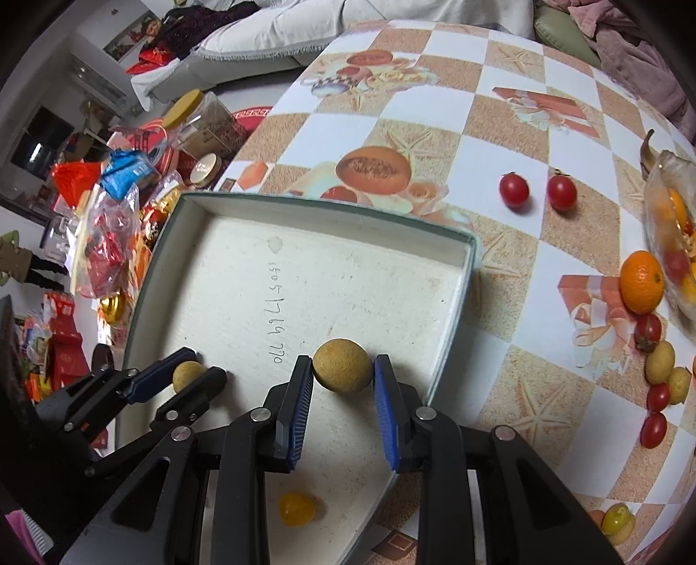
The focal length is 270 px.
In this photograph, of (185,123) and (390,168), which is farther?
(185,123)

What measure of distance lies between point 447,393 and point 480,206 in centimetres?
10.8

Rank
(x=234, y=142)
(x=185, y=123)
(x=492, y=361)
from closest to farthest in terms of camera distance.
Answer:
(x=492, y=361) → (x=185, y=123) → (x=234, y=142)

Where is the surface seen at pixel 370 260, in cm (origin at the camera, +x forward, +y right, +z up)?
(14.8, 1.6, 2.0)

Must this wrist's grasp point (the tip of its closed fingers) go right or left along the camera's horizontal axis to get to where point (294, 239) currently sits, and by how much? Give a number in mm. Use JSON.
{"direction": "left", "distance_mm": 31}

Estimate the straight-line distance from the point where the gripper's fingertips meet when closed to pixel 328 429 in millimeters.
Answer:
37

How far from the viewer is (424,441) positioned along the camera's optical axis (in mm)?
68

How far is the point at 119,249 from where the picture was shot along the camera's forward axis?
0.387 meters

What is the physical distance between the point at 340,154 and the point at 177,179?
0.468 m

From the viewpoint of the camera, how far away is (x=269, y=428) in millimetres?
71

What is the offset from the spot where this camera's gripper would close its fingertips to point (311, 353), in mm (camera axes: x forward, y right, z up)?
(16, -18, 5)

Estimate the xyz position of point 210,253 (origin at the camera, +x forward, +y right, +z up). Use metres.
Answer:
(0.190, -0.102, 0.034)

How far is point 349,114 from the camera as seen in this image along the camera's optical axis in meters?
0.185

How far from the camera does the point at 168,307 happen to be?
190 millimetres

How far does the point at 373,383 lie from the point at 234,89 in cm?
201.0

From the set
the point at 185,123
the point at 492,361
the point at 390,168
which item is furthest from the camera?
the point at 185,123

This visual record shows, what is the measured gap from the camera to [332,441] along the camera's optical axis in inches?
5.15

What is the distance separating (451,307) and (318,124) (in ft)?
0.595

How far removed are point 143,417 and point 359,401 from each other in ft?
0.670

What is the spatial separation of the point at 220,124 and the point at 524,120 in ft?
1.759

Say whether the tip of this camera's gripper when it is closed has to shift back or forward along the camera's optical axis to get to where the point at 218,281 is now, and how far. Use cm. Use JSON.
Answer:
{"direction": "forward", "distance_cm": 5.0}

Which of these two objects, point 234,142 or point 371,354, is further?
point 234,142

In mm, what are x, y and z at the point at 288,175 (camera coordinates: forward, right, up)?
(187, -40, 93)

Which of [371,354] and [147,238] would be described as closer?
[371,354]

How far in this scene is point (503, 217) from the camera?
131 mm

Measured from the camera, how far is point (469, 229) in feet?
0.449

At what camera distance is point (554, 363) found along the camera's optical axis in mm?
106
